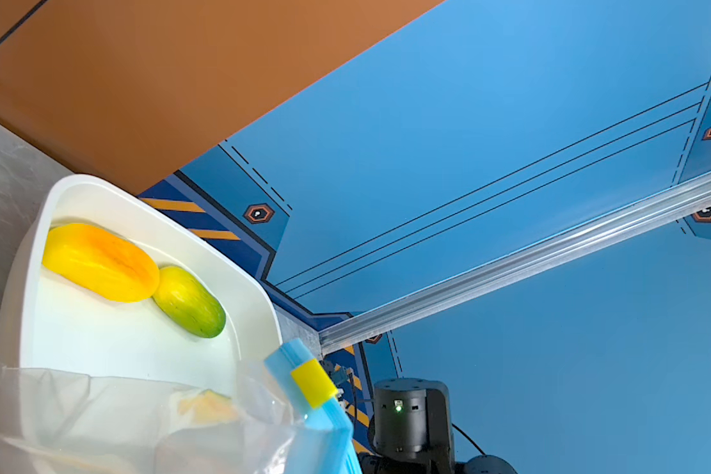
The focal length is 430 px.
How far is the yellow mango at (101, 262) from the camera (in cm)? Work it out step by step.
True size ≈ 6.0 cm
Opposite edges: (89, 289), (114, 235)
Size in the image = √((114 − 89)² + (289 − 235)²) = 60 px
Distance from the camera = focal length × true size ÷ size in the image = 430 × 6.0 ÷ 60 = 43.0 cm
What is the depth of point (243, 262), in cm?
75.3
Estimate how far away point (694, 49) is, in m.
0.540
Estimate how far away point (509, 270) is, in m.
0.898
